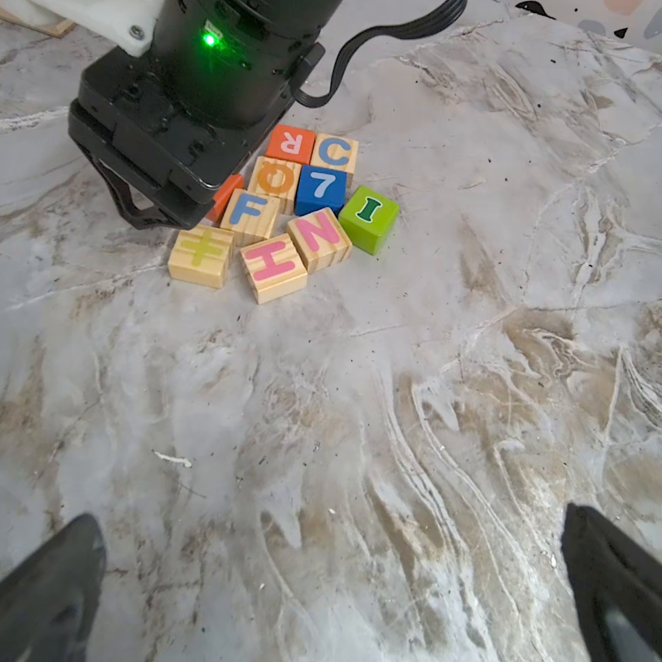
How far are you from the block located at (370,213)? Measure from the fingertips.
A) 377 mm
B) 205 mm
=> B
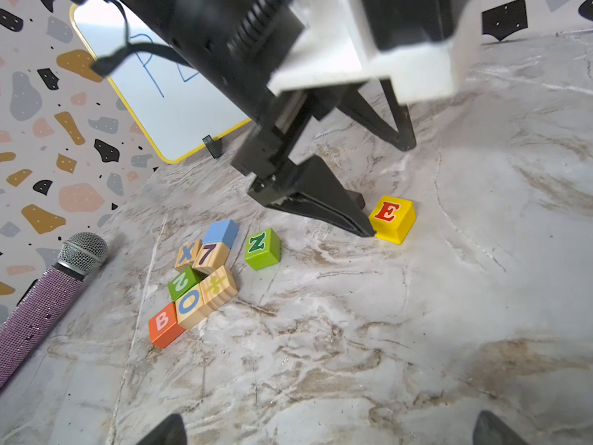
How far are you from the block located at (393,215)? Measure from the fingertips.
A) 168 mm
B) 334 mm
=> A
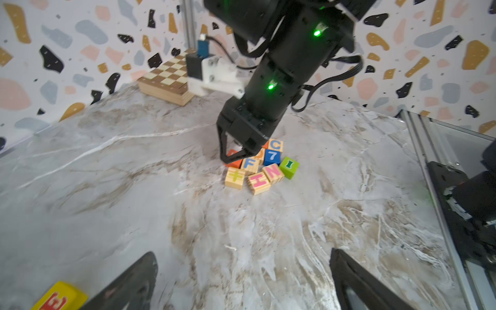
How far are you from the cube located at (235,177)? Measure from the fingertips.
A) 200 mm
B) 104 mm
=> A
